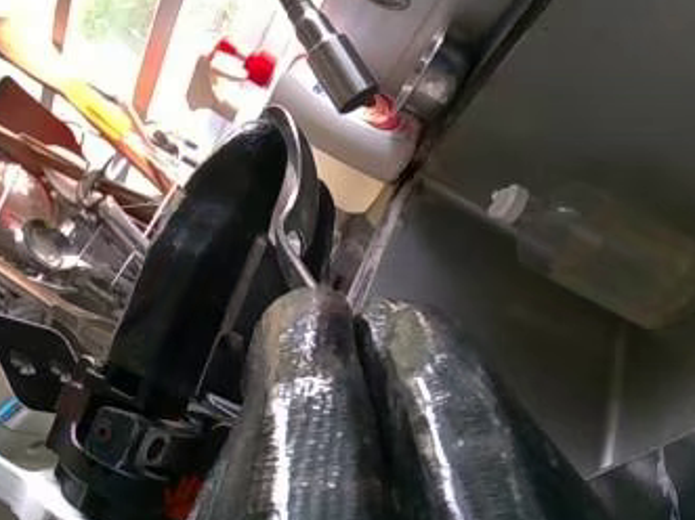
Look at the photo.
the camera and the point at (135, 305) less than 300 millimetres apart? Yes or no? Yes.
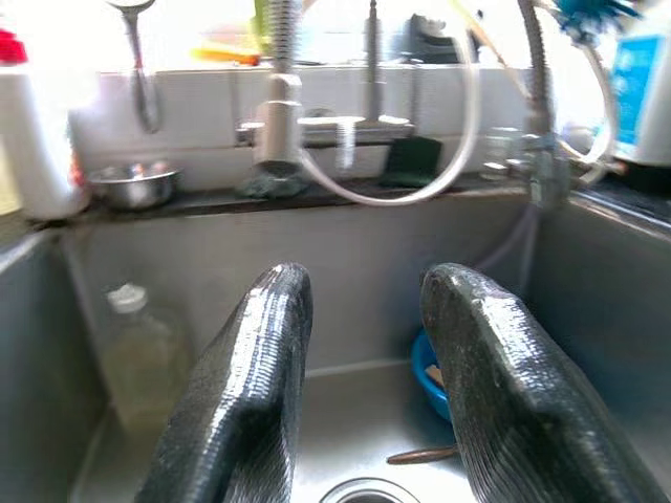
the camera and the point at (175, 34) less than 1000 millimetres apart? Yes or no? Yes.
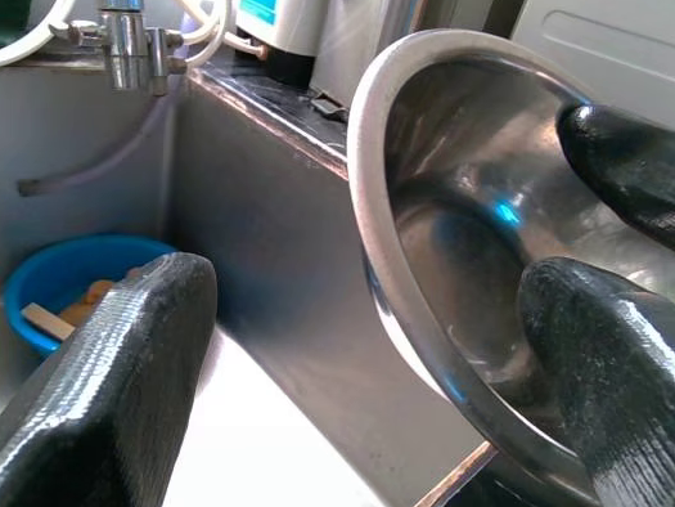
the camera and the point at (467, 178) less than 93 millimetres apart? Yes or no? No.
